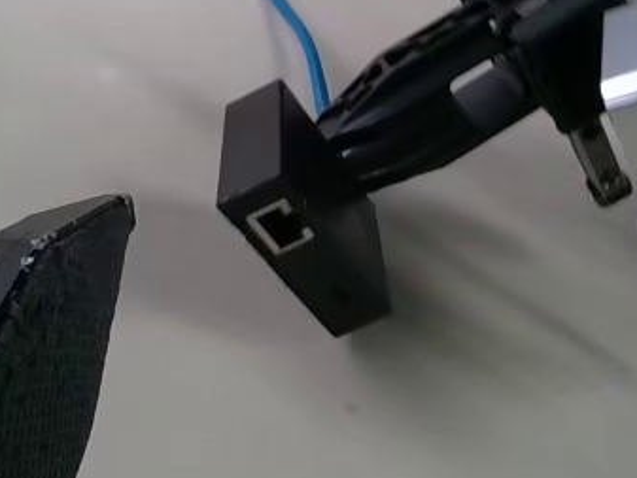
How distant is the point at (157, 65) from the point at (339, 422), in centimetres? 14.6 centimetres.
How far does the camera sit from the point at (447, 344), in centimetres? 22.2 centimetres.
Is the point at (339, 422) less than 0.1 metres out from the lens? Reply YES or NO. NO.
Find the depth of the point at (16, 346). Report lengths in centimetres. 6.9 centimetres.
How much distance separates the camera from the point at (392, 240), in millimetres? 241 millimetres.
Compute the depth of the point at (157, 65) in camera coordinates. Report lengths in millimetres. 268 millimetres.
